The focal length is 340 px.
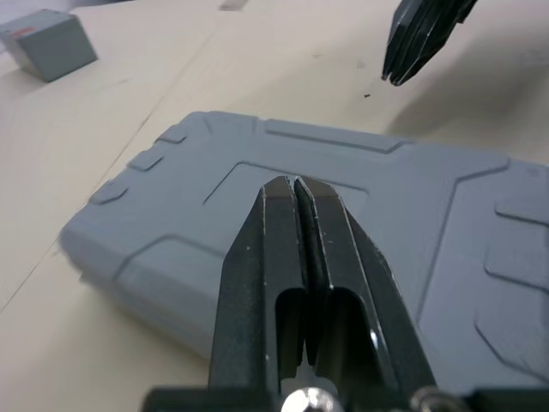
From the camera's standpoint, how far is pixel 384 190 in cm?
12.2

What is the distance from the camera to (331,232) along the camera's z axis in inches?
2.61

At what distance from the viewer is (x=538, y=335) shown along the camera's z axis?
78mm

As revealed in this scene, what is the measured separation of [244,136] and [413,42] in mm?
107

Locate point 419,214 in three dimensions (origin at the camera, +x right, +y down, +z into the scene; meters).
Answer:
(0.048, 0.003, 0.111)

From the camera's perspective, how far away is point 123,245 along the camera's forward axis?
12.6 cm

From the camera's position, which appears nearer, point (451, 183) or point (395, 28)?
point (451, 183)

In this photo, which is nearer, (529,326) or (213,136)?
(529,326)

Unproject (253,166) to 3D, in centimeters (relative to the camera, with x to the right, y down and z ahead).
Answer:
(-0.9, -1.7, 14.6)

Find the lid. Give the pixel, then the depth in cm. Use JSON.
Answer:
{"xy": [360, 196], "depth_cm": 12.4}

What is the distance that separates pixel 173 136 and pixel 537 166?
0.16m

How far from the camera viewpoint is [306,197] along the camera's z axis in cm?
7.7

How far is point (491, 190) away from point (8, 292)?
26.4 centimetres

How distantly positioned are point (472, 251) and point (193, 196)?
0.340 ft

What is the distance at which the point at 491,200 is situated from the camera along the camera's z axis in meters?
0.11

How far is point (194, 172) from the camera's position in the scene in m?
0.15

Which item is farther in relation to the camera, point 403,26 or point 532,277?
point 403,26

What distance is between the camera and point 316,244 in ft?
0.21
